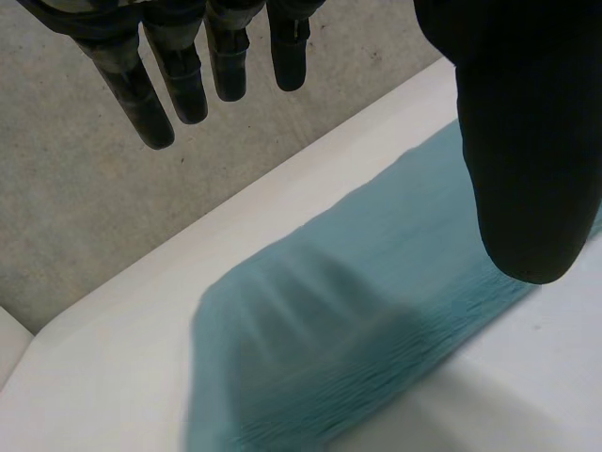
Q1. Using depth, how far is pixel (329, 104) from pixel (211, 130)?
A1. 9.1 inches

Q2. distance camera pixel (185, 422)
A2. 8.9 inches

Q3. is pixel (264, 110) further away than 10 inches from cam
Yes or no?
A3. yes

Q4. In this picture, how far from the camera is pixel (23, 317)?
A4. 23.1 inches

